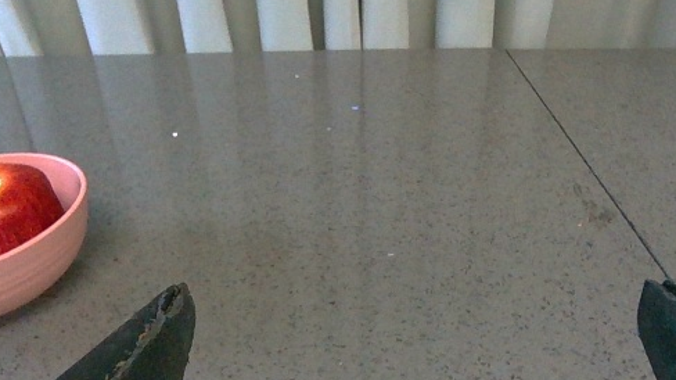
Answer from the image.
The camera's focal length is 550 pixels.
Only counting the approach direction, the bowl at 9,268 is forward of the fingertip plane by 13 cm.
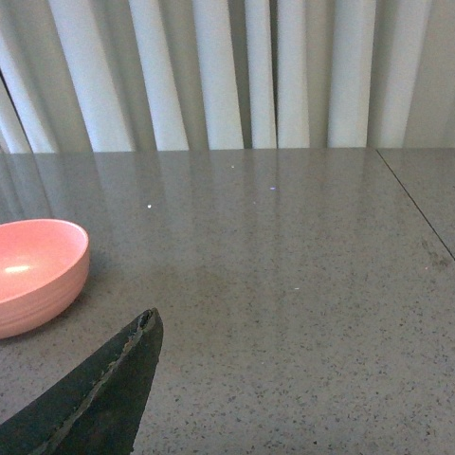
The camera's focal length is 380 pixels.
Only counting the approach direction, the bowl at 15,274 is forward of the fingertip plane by 21 cm.
